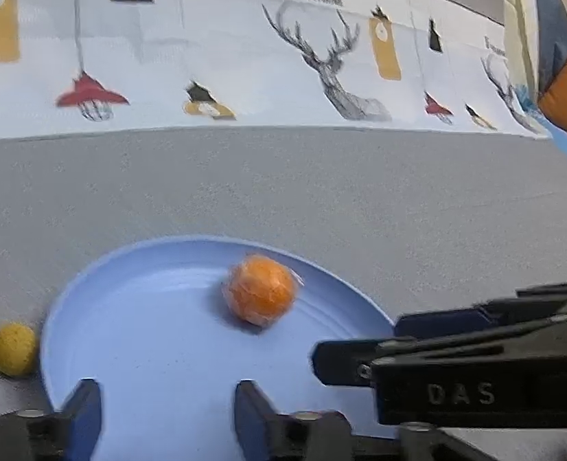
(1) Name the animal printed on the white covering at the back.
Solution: A deer with antlers
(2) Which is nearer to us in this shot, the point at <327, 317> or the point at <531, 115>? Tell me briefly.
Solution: I'd say the point at <327, 317>.
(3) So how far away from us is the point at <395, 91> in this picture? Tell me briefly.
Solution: Depth: 835 millimetres.
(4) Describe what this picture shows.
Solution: A small orange ball-like item wrapped in clear plastic sits on a round blue plate on a grey surface, with a yellow round object to the left, black gripper parts in the foreground and a printed white covering behind.
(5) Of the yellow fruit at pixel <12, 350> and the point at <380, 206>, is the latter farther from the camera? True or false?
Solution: true
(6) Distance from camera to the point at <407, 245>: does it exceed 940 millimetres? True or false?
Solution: false
